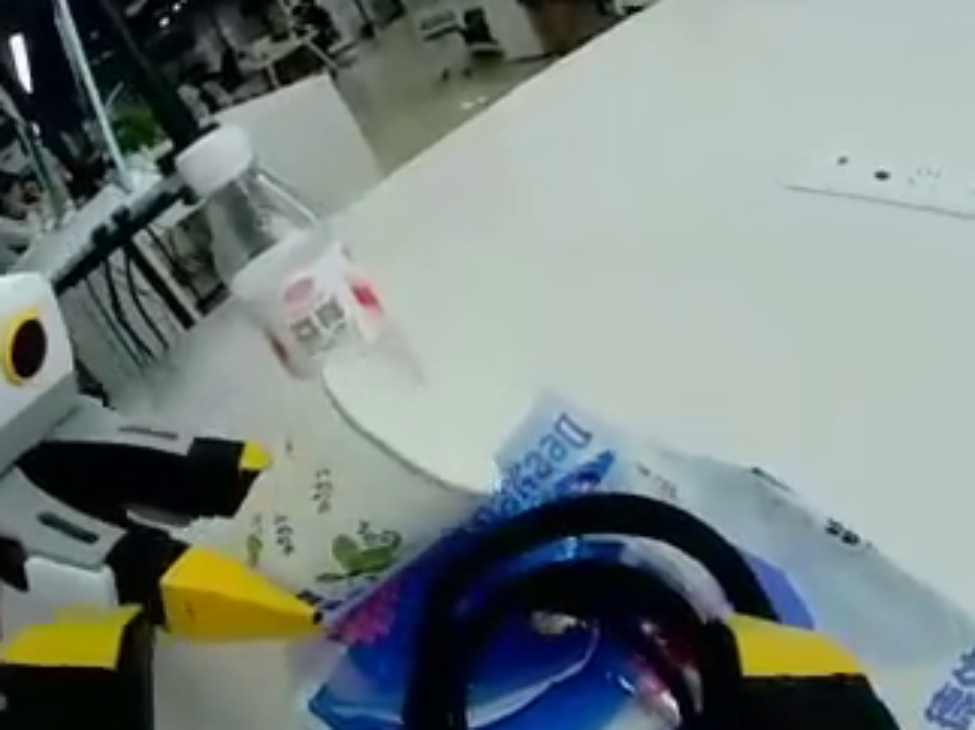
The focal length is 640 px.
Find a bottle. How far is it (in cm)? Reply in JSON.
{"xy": [288, 272], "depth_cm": 26.2}
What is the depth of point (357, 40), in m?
4.86
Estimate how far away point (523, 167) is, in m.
0.54
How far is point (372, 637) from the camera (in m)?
0.19
